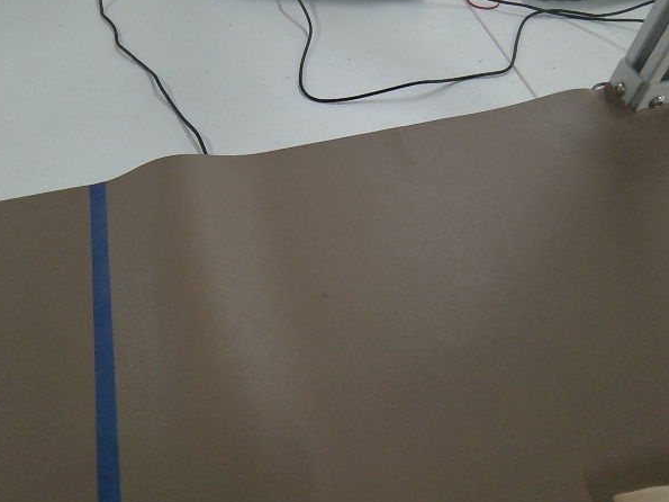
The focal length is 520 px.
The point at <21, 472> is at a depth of 236 millimeters.
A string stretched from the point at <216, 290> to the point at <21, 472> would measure 124 millimeters.
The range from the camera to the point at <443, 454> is 244 millimeters.
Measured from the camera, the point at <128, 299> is 286 millimeters away.
